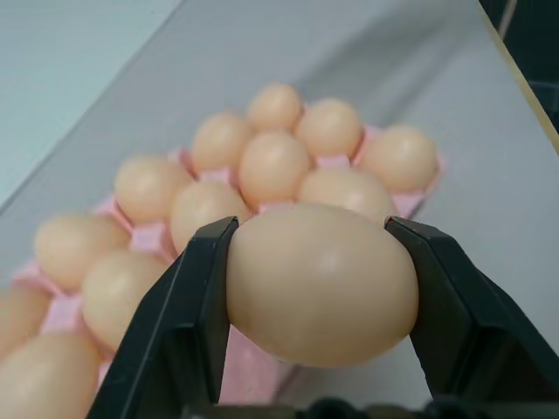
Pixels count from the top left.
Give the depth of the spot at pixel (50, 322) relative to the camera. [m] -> Roughly 0.140 meters.
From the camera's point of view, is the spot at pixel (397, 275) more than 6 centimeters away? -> Yes.
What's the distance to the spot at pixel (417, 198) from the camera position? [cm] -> Roughly 16.8 centimeters.
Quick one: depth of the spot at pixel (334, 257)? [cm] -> Roughly 7.7 centimeters.
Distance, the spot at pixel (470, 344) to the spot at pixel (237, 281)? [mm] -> Roughly 50 millimeters.
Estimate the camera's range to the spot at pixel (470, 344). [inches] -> Roughly 2.5 inches.
